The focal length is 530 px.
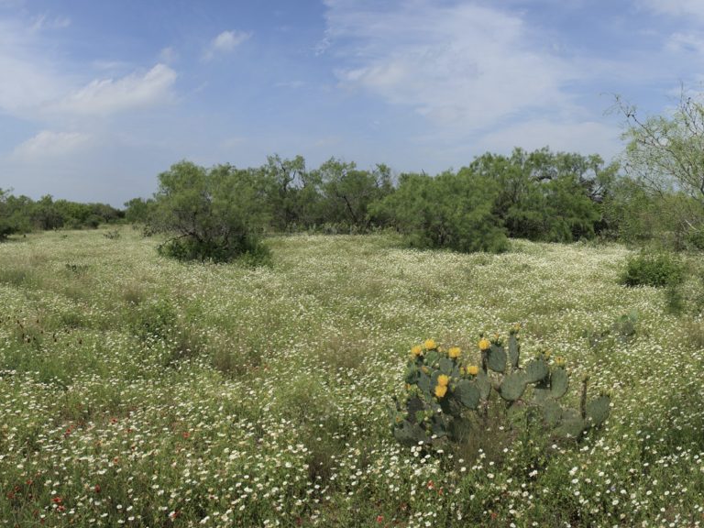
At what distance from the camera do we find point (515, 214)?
37.3 meters

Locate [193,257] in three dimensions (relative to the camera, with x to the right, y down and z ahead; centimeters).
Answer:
(-678, -30, 2315)

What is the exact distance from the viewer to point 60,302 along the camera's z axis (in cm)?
1192

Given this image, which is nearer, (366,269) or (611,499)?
(611,499)

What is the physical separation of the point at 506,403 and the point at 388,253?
63.8 ft

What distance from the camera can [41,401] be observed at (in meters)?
6.53

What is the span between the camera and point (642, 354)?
7870 mm

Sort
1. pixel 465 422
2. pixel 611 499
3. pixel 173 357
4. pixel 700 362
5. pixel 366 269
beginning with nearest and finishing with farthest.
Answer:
pixel 611 499, pixel 465 422, pixel 700 362, pixel 173 357, pixel 366 269

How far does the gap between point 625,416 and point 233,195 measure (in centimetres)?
2000

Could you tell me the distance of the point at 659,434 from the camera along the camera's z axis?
5364mm

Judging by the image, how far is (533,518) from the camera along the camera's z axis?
13.9 feet

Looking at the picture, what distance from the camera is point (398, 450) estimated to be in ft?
17.0

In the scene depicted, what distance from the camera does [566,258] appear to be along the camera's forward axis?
2289 centimetres

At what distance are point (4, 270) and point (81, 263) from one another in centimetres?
355

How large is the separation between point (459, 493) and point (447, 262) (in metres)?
17.2

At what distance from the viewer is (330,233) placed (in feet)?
137

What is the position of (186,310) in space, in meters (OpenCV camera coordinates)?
(-3.40, 0.95, 11.11)

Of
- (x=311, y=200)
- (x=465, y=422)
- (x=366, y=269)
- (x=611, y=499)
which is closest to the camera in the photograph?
(x=611, y=499)

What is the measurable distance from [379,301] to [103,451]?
846 cm

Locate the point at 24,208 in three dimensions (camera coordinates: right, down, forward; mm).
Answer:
(-26147, -4431, 43434)

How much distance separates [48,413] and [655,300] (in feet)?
39.6

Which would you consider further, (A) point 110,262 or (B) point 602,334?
(A) point 110,262
